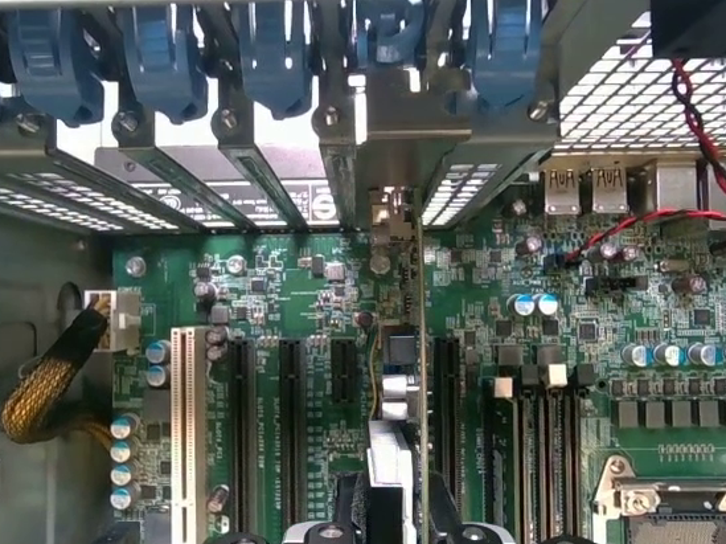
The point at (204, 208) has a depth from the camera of 17.0 centimetres.
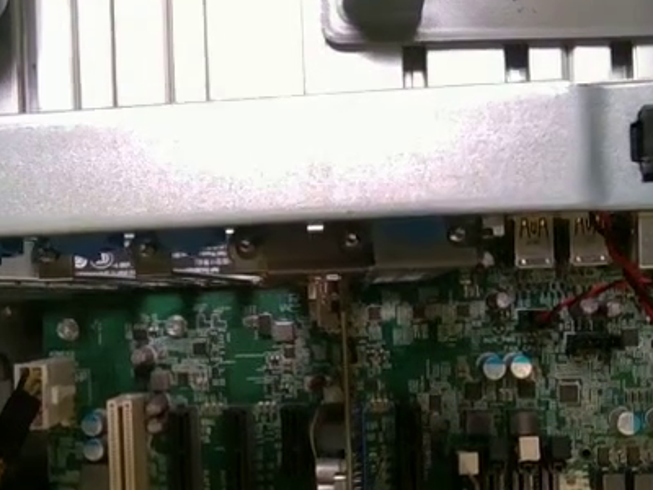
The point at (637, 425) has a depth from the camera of 21.9 centimetres.
